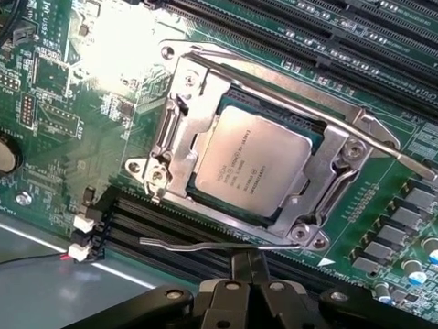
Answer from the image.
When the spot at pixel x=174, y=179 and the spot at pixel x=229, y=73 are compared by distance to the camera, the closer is the spot at pixel x=229, y=73.
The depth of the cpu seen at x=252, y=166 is 0.147 meters.
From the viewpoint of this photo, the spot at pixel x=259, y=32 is 0.125 meters away.
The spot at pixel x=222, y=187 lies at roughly 0.155 meters from the camera.
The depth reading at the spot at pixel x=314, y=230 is 0.161 meters.
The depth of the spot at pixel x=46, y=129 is 0.166 meters.
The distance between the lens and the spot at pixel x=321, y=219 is 0.158 meters.
